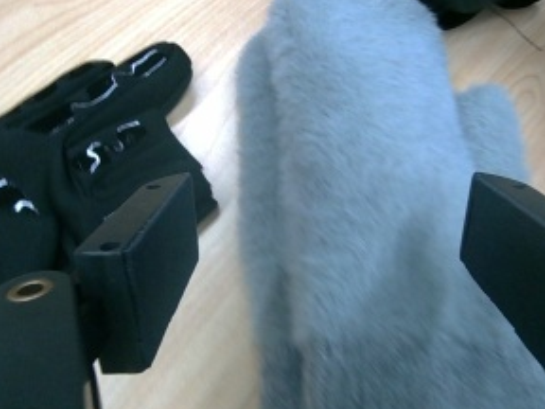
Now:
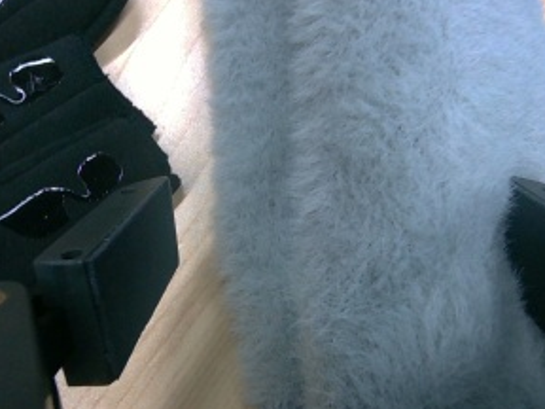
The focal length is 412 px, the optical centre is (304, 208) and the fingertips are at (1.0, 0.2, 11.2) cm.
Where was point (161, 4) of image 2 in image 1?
[209, 88]
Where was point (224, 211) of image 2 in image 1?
[245, 219]
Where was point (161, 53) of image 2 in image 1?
[208, 119]
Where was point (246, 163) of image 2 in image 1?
[259, 188]
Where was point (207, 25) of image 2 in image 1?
[239, 102]
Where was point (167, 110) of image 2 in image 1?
[210, 157]
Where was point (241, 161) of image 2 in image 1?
[256, 187]
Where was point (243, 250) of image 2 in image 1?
[254, 243]
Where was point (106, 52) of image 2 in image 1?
[174, 118]
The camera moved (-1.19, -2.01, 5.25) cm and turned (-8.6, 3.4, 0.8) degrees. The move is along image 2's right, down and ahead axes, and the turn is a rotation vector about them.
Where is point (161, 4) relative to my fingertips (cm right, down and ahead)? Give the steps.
In image 1: (209, 88)
Lens distortion: small
With the camera's turn undone = (209, 88) rotated by (8.6, -3.4, -0.8) degrees = (174, 16)
Disparity in x = 174 − 161 = 13 px
Pixels from centre = 174 − 304 = -130 px
Depth = (focal length × move right − pixels from centre × move ahead) / disparity = (412 × (-1.19) − (-130) × 5.25) / 13 = (-490.28 − (-682.5)) / 13 = 192.22 / 13 = 14.8 cm
Right of the camera = (x − centre x) × depth / focal length = (161 − 304) × 14.8 / 412 = -5.1 cm
Down from the camera = (y − centre y) × depth / focal length = (4 − 208) × 14.8 / 412 = -7.3 cm
Offset = (right, down, depth) − fingertips = (-5.1, -7.3, 14.8) − (1.0, 0.2, 11.2) = (-6.1, -7.5, 3.6) cm
Would the fingertips close on that exact spot? no
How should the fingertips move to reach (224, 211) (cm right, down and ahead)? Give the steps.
In image 1: (245, 219)
Lens distortion: small
With the camera's turn undone = (245, 219) rotated by (8.6, -3.4, -0.8) degrees = (219, 158)
Disparity in y = 158 − 211 = -53 px
Pixels from centre = 158 − 208 = -50 px
Depth = (focal length × move down − pixels from centre × move ahead) / disparity = (412 × (-2.01) − (-50) × 5.25) / (-53) = (-828.12 − (-262.5)) / (-53) = -565.62 / (-53) = 10.7 cm
Right of the camera = (x − centre x) × depth / focal length = (224 − 304) × 10.7 / 412 = -2.1 cm
Down from the camera = (y − centre y) × depth / focal length = (211 − 208) × 10.7 / 412 = 0.1 cm
Offset = (right, down, depth) − fingertips = (-2.1, 0.1, 10.7) − (1.0, 0.2, 11.2) = (-3.1, -0.1, -0.5) cm
Would the fingertips close on that exact spot? maybe
